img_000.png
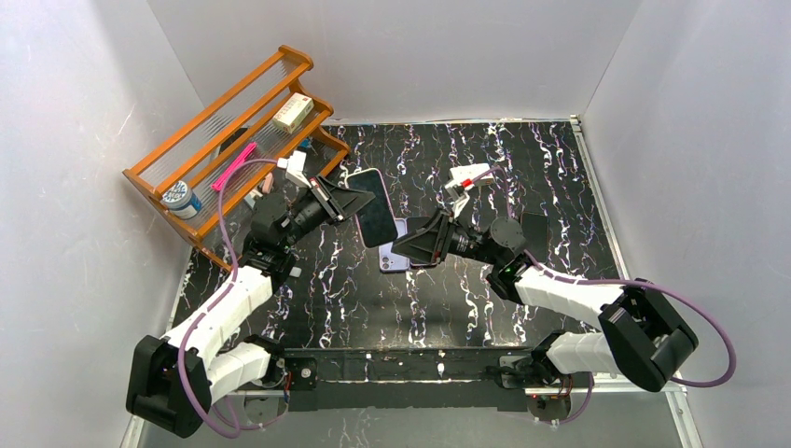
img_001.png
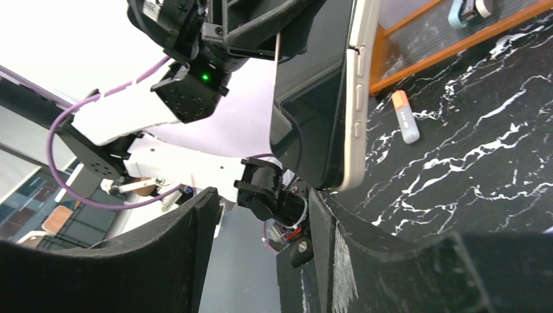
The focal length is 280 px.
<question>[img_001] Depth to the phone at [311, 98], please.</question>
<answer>13.7 centimetres</answer>
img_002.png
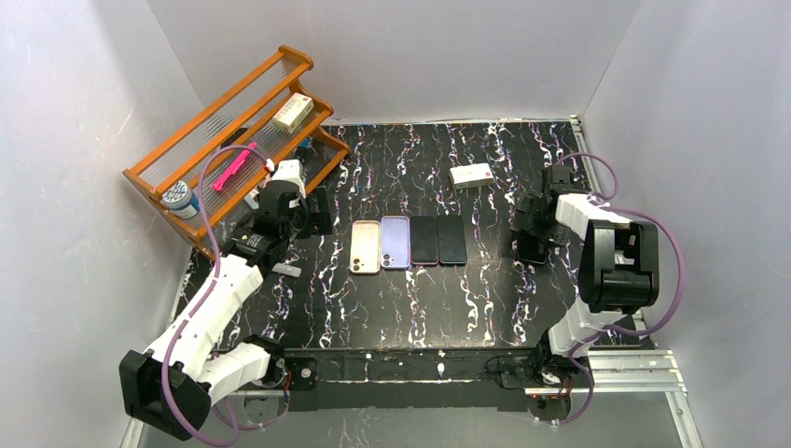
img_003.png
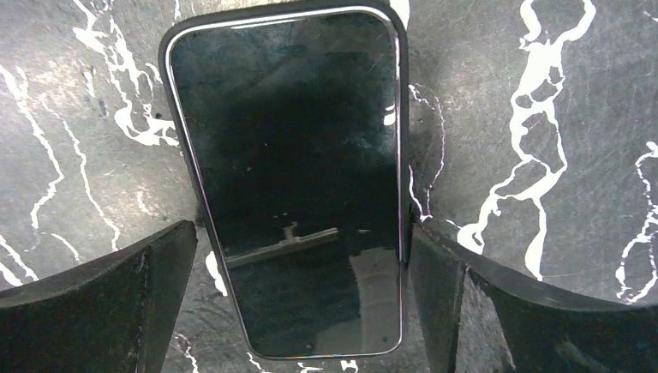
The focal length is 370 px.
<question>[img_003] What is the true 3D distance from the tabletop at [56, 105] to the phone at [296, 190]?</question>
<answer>9.2 centimetres</answer>
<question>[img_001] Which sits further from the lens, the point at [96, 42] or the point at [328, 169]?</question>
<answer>the point at [96, 42]</answer>
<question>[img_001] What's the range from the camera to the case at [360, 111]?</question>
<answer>12.2 centimetres</answer>
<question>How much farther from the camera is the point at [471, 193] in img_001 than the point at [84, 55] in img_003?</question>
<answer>18.9 centimetres</answer>
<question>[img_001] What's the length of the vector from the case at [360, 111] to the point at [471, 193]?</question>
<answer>26.6 centimetres</answer>
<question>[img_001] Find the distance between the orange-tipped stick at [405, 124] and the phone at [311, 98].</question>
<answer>34.8 centimetres</answer>
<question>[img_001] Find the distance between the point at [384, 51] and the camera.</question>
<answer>59.1 centimetres</answer>
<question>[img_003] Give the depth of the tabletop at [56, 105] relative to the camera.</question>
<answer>13.0 centimetres</answer>
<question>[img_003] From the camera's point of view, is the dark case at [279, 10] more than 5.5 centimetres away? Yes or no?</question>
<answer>yes</answer>
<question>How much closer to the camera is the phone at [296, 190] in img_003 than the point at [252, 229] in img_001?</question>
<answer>54.7 centimetres</answer>
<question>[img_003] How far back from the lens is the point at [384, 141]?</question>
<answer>12.5 centimetres</answer>
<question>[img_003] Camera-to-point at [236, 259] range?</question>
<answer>14.4 centimetres</answer>
